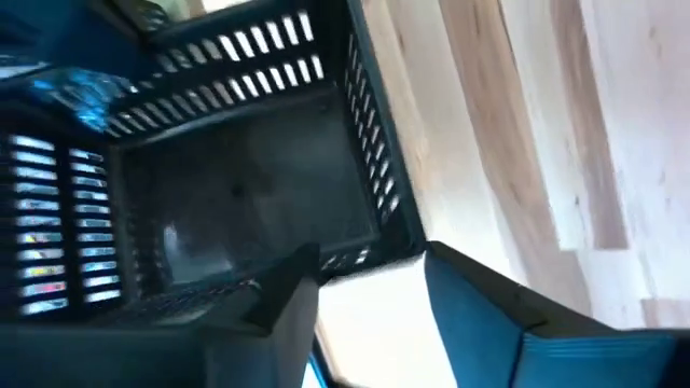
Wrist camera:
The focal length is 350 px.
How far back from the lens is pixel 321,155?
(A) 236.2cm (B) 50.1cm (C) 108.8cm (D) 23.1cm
D
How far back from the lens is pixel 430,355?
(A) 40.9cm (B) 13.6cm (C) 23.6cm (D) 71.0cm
A
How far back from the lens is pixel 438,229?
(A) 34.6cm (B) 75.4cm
A
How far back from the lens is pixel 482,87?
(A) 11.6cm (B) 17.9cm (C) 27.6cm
C
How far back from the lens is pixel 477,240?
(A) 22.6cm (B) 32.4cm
B
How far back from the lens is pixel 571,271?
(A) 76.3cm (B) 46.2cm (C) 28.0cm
C
